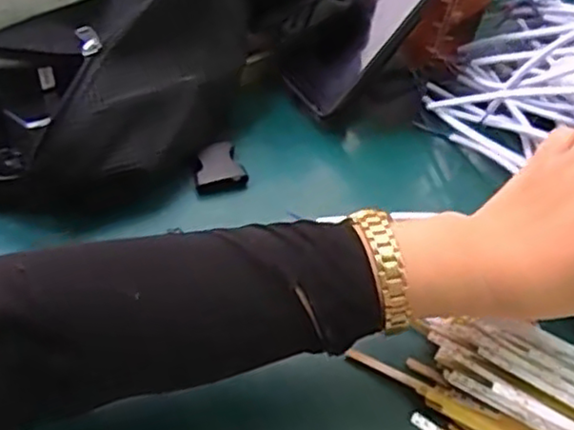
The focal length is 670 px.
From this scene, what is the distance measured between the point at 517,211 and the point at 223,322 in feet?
0.524

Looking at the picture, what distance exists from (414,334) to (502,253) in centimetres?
10.4

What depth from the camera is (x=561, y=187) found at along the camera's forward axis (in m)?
0.353

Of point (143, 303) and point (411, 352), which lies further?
point (411, 352)

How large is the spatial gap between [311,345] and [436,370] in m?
0.112

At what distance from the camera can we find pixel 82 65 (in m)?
0.426

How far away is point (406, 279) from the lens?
32.7 cm

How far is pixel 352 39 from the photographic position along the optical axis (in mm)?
495

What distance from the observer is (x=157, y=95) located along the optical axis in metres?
0.449

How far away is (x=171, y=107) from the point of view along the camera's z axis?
1.479 ft

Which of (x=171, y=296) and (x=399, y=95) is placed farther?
(x=399, y=95)

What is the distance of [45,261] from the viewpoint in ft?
0.976

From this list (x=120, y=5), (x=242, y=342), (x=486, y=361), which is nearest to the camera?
(x=242, y=342)

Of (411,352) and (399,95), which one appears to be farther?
(399,95)

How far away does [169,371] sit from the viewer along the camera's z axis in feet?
1.024

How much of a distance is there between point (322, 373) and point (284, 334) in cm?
9.9

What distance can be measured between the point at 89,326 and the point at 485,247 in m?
0.193

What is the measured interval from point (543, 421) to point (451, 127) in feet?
0.815

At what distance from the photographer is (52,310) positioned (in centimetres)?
27.7

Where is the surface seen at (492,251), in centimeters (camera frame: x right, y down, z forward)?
(9.8, 1.8, 34.0)

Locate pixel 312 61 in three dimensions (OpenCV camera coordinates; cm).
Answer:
(1.8, -11.5, 50.3)

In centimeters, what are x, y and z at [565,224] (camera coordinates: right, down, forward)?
(13.2, 0.4, 34.0)

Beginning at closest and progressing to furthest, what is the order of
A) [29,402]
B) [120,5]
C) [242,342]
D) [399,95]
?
[29,402] < [242,342] < [120,5] < [399,95]
